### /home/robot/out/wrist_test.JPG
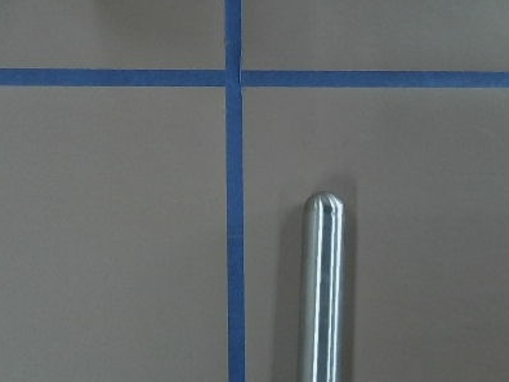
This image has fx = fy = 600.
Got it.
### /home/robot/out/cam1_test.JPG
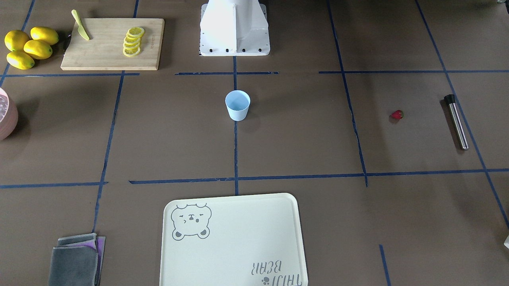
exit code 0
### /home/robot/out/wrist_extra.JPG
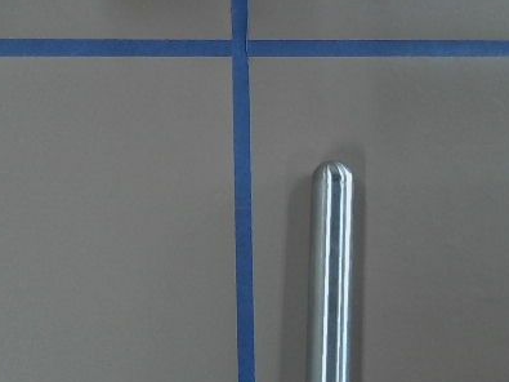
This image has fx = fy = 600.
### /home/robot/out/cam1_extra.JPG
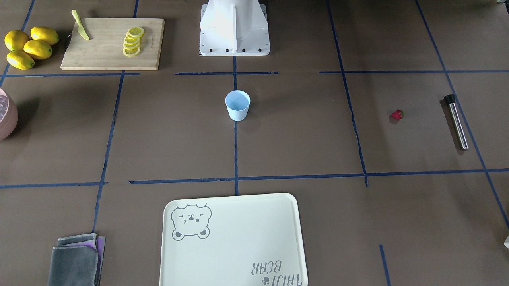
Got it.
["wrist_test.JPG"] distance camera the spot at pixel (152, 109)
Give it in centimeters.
The spot at pixel (152, 109) appears at a camera distance of 34.4 centimeters.
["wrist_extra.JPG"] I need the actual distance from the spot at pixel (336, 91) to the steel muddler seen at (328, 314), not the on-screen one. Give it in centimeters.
Going straight from the spot at pixel (336, 91) to the steel muddler seen at (328, 314) covers 12.9 centimeters.
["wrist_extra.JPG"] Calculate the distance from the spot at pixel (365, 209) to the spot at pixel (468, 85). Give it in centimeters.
As the crow flies, the spot at pixel (365, 209) to the spot at pixel (468, 85) is 9.8 centimeters.
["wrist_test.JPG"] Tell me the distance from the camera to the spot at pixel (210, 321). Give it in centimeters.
The distance between the camera and the spot at pixel (210, 321) comes out to 35.1 centimeters.
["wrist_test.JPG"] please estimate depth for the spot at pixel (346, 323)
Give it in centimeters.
The photo places the spot at pixel (346, 323) at a depth of 36.1 centimeters.
